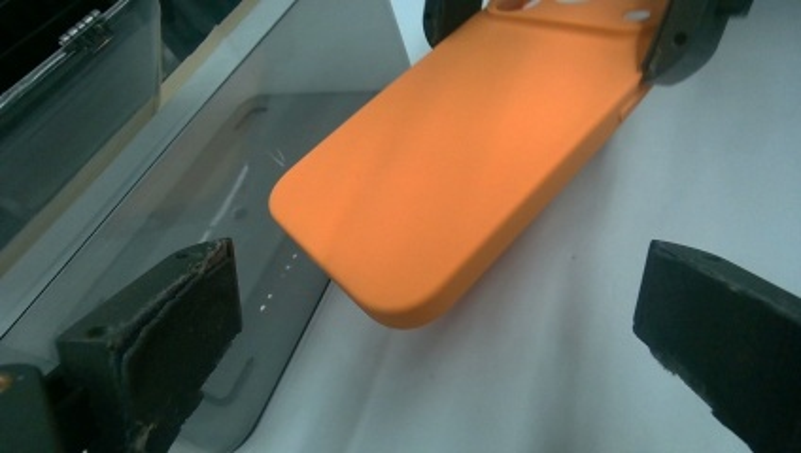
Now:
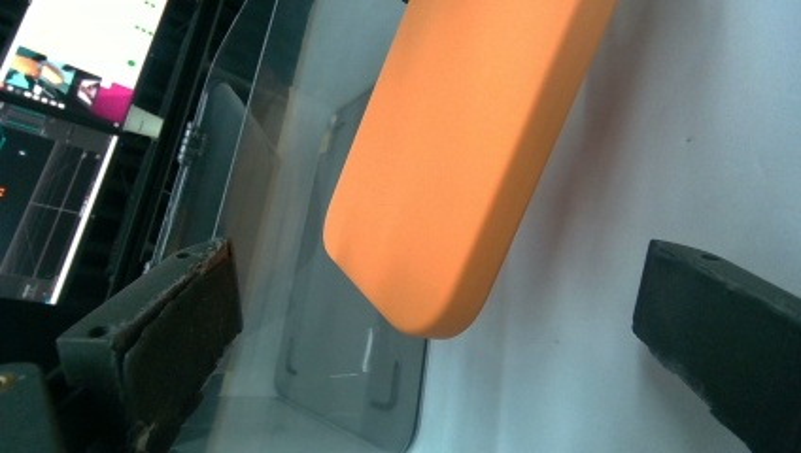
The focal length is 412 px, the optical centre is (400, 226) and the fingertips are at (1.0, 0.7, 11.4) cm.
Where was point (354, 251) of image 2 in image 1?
[317, 226]
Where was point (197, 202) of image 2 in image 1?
[54, 95]
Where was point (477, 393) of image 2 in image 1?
[339, 404]
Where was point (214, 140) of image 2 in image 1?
[115, 45]
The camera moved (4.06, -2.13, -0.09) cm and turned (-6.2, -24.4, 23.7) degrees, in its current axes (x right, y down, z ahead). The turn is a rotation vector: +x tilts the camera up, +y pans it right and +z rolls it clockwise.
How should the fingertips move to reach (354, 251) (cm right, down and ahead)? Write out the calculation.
Same point in image 1: (317, 226)
Lens distortion: small
Corrected for the turn = (317, 226) rotated by (6.2, 24.4, -23.7) degrees = (488, 179)
Parallax in x = 488 − 354 = 134 px
Pixels from centre = 488 − 400 = 88 px
Depth = (focal length × move right − pixels from centre × move ahead) ÷ parallax = (412 × 4.06 − 88 × (-0.09)) ÷ 134 = (1672.72 − (-7.92)) ÷ 134 = 1680.64 ÷ 134 = 12.5 cm
Right of the camera = (x − centre x) × depth ÷ focal length = (354 − 400) × 12.5 ÷ 412 = -1.4 cm
Down from the camera = (y − centre y) × depth ÷ focal length = (251 − 226) × 12.5 ÷ 412 = 0.8 cm
From the fingertips = (right, down, depth) − fingertips = (-1.4, 0.8, 12.5) − (1.0, 0.7, 11.4) = (-2.4, 0.1, 1.1) cm
Would closing now pinch that exact spot? maybe
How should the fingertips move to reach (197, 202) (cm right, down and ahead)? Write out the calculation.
Same point in image 1: (54, 95)
Lens distortion: small
Corrected for the turn = (54, 95) rotated by (6.2, 24.4, -23.7) degrees = (253, 171)
Parallax in x = 253 − 197 = 56 px
Pixels from centre = 253 − 400 = -147 px
Depth = (focal length × move right − pixels from centre × move ahead) ÷ parallax = (412 × 4.06 − (-147) × (-0.09)) ÷ 56 = (1672.72 − 13.23) ÷ 56 = 1659.49 ÷ 56 = 29.6 cm
Right of the camera = (x − centre x) × depth ÷ focal length = (197 − 400) × 29.6 ÷ 412 = -14.6 cm
Down from the camera = (y − centre y) × depth ÷ focal length = (202 − 226) × 29.6 ÷ 412 = -1.7 cm
From the fingertips = (right, down, depth) − fingertips = (-14.6, -1.7, 29.6) − (1.0, 0.7, 11.4) = (-15.6, -2.4, 18.2) cm
Would closing now pinch that exact spot? no
